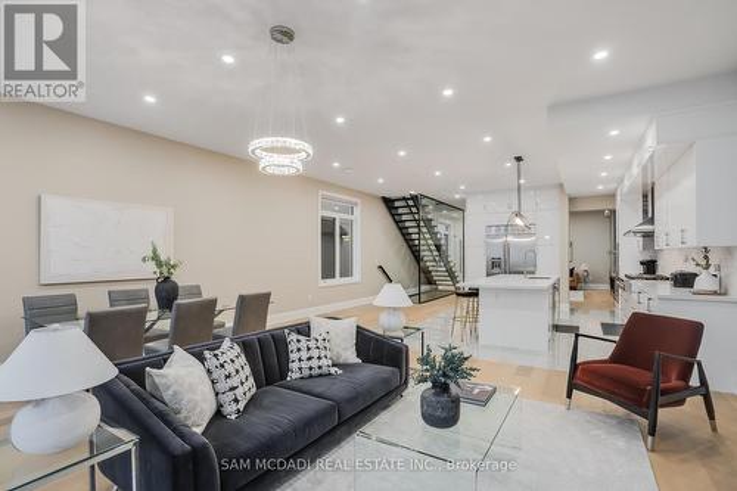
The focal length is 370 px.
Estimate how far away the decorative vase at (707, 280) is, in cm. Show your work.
Opposite edges: (694, 282), (719, 282)
Physical span: about 28.3 cm
Span in the image = 719 - 694 = 25 px
Depth = focal length * physical span / span in the image = 370 * 28.3 / 25 = 418.8 cm
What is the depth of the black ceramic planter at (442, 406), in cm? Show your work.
Opposite edges: (442, 384), (441, 428)
Physical span: about 26.9 cm
Span in the image = sqrt((442 - 441)^2 + (428 - 384)^2) = 44 px
Depth = focal length * physical span / span in the image = 370 * 26.9 / 44 = 226.2 cm
